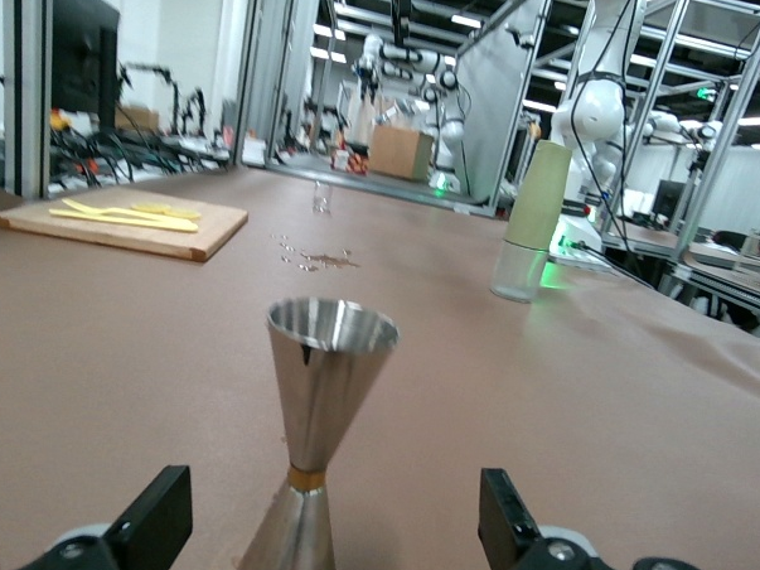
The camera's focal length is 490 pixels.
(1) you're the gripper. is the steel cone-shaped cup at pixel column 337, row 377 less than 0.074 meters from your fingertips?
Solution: yes
